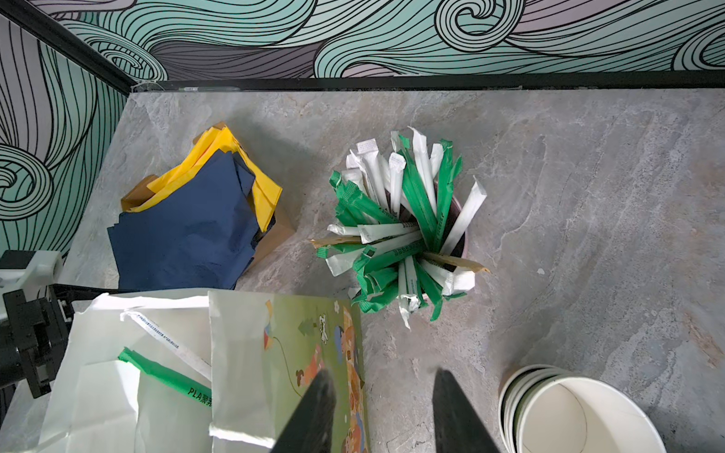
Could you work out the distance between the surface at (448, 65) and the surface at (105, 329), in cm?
51.8 centimeters

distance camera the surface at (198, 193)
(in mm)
491 millimeters

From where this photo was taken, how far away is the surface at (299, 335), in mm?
267 millimeters

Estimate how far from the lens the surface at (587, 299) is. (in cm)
36.0 centimeters

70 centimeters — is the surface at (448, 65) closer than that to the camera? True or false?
true

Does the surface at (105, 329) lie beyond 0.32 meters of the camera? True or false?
false

